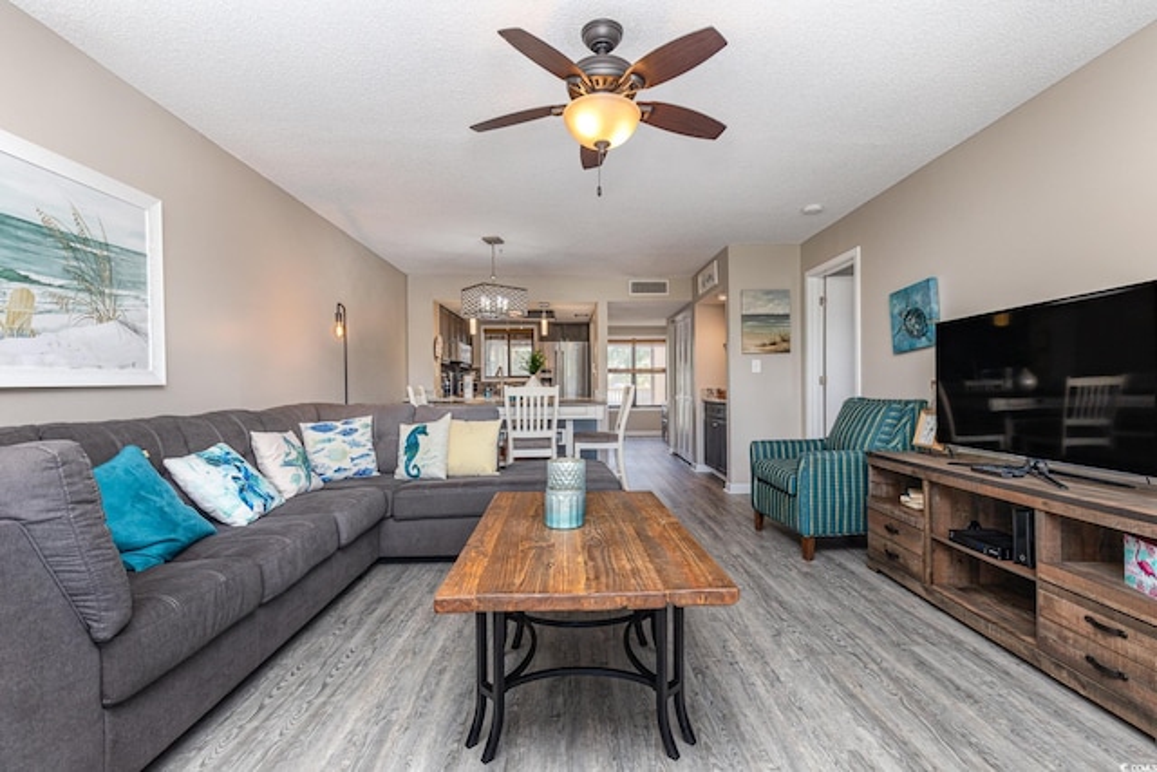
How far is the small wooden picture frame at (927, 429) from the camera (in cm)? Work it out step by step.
Opposite edges: (924, 408), (932, 450)
Physical span: about 26.1 cm
Span in pixels = sqrt((932 - 924)^2 + (450 - 408)^2) = 43 px
Focal length: about 540 px
Distance from the camera = focal length * physical span / span in pixels = 540 * 26.1 / 43 = 327.8 cm
